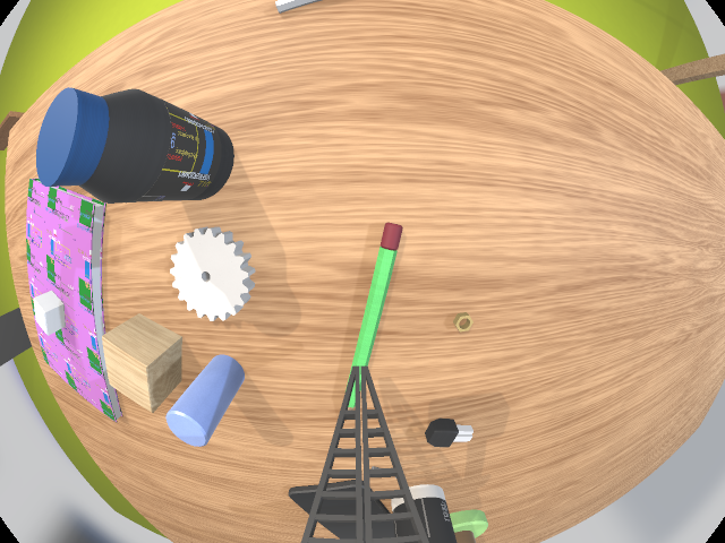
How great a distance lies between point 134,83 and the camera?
10.8cm

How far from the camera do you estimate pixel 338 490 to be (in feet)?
0.584

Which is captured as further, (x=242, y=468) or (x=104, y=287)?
(x=242, y=468)

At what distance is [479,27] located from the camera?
107 mm

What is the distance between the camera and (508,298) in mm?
147

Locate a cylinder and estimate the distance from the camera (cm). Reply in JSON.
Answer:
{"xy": [205, 401], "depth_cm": 11.2}

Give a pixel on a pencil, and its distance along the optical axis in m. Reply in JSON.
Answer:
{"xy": [376, 299], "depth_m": 0.136}

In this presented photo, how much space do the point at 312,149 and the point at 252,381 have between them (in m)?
0.145

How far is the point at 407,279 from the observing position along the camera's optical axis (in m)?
0.143

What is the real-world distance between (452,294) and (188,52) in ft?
0.732

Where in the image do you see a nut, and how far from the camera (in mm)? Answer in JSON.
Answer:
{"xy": [466, 325], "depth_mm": 148}

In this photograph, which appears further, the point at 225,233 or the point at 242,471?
the point at 242,471

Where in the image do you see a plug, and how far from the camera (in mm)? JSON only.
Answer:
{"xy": [448, 432], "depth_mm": 153}

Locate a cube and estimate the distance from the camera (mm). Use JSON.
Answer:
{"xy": [143, 361], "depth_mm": 112}

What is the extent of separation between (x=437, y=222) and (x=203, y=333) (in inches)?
6.10

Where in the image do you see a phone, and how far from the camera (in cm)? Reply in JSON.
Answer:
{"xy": [343, 507], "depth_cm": 18.6}

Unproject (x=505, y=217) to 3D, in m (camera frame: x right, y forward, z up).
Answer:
(0.080, 0.135, 0.030)

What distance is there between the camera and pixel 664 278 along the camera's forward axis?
0.147 m

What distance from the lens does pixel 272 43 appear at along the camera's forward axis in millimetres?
110

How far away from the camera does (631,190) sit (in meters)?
0.129

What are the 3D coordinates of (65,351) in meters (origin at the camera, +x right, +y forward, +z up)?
(-0.296, 0.144, -0.079)

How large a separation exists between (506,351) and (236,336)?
172 mm
